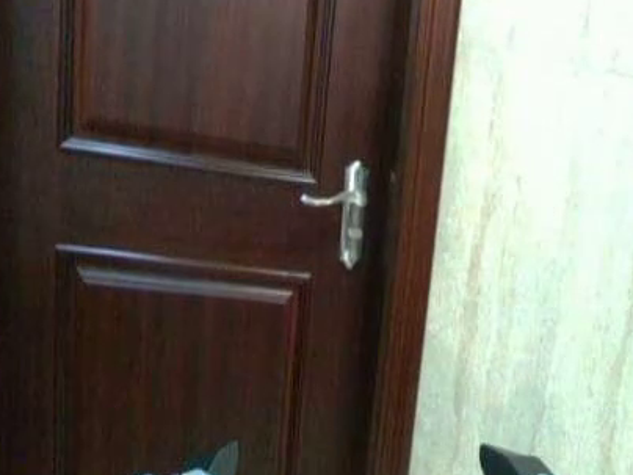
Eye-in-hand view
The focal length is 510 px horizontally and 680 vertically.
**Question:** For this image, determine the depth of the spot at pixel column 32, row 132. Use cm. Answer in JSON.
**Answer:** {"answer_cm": 89.9}

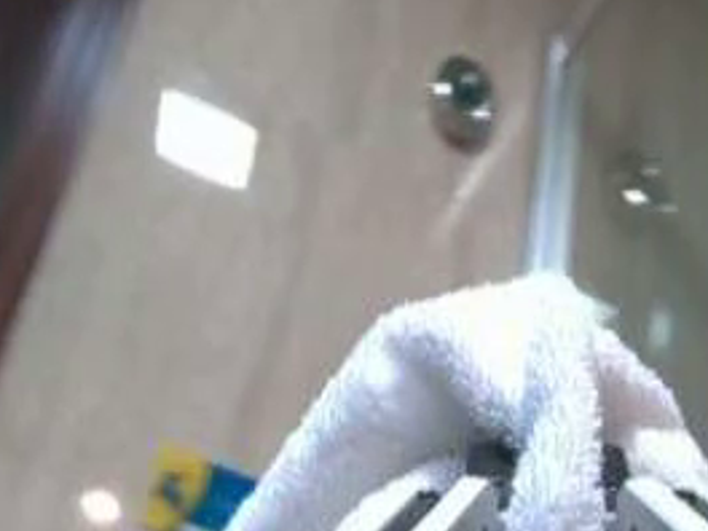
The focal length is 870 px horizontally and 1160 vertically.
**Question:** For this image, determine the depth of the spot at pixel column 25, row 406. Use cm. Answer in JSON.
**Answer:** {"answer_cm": 92.0}

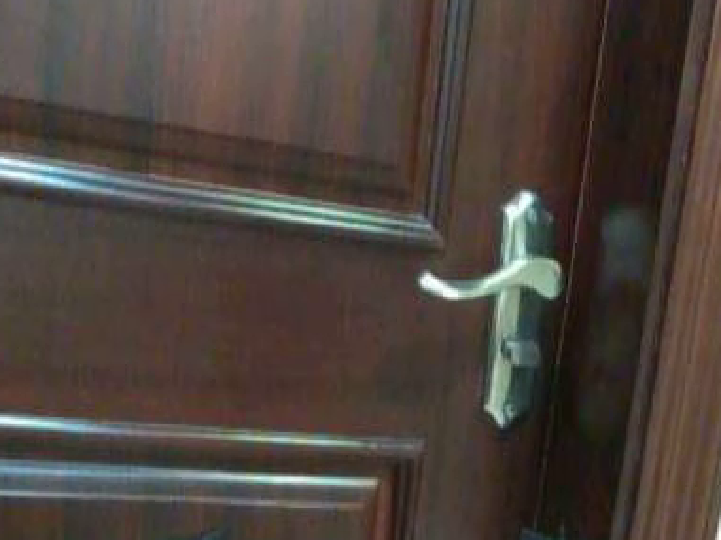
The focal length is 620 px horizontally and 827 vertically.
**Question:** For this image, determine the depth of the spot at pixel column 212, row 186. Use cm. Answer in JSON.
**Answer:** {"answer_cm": 46.1}

